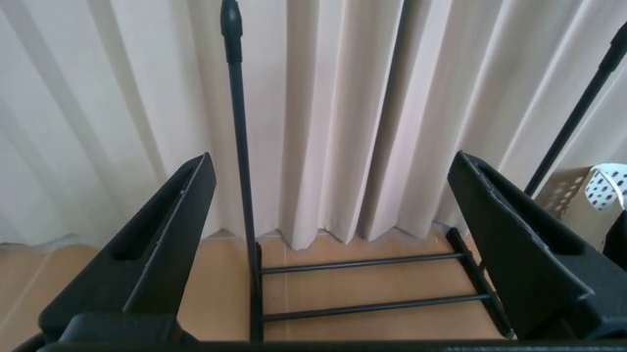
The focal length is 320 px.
Q: How distant is point 423,326 from point 343,32 (millimetres)?
A: 869 millimeters
Q: point 169,146 or point 443,190 nearer to camera
A: point 169,146
Q: Tell me the distance between the camera and point 423,326. Measure in millimetres.
A: 973 millimeters
Q: Is it more than 2000 millimeters from the camera to point 42,185?
A: no
